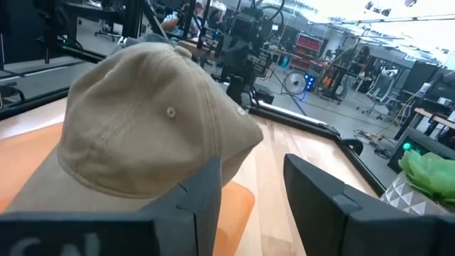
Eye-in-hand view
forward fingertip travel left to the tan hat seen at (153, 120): 3.2 inches.
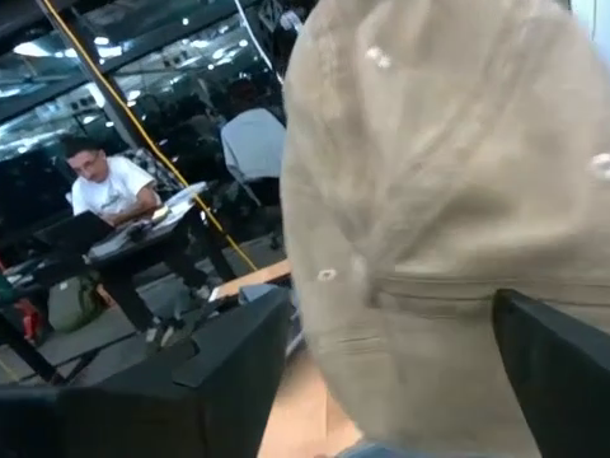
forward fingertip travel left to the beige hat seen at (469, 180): 0.5 inches.
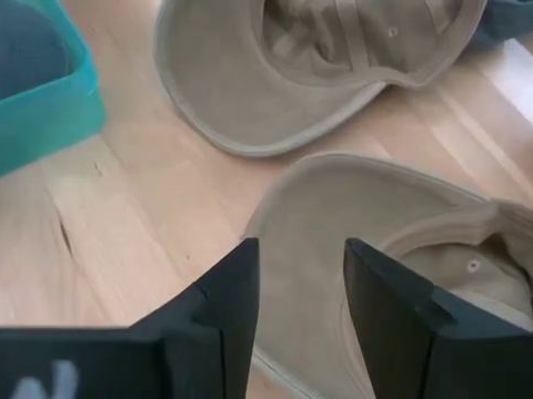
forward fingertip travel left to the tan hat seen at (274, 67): 9.1 inches.
